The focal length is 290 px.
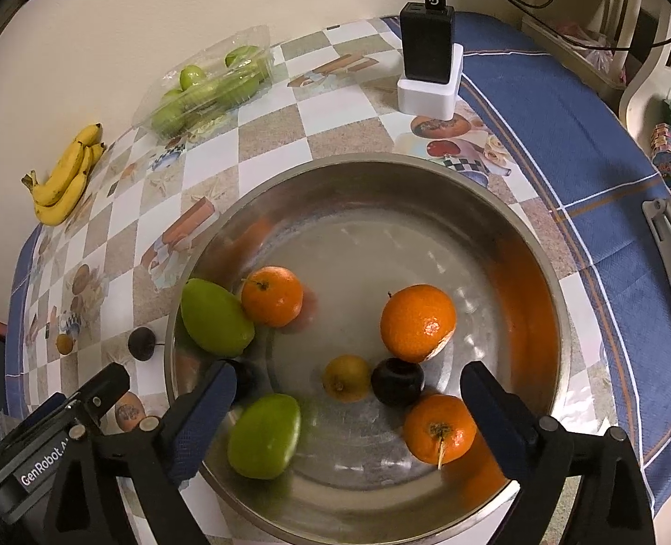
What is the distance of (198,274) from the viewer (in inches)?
6.84

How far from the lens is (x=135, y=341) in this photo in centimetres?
18.4

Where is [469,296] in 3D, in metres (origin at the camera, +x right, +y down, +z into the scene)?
(0.079, 0.014, 0.155)

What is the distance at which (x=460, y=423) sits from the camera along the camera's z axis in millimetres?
110

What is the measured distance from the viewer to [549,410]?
98 millimetres

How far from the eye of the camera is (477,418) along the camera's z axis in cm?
8.2

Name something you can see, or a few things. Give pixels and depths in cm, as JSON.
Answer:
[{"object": "small yellow fruit", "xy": [346, 377], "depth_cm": 13.6}, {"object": "steel bowl", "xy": [376, 162], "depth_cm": 16.6}, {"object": "green mango", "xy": [215, 318], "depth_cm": 14.9}, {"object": "dark fruit", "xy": [397, 381], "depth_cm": 13.1}, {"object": "white block", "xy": [426, 101], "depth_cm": 19.7}, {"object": "round green fruit", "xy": [266, 435], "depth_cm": 12.9}]

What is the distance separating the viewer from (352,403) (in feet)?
0.501

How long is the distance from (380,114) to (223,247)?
0.569ft

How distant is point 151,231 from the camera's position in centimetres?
24.1

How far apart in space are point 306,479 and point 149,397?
146 millimetres

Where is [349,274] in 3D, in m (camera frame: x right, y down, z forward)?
(0.008, 0.001, 0.179)

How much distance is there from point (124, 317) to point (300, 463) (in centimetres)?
20.9

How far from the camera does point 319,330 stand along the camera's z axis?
0.172m

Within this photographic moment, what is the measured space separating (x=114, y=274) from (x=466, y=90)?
40.5 cm

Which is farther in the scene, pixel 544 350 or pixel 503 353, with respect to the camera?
pixel 503 353

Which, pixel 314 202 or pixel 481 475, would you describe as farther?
pixel 314 202

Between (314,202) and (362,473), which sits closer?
(362,473)
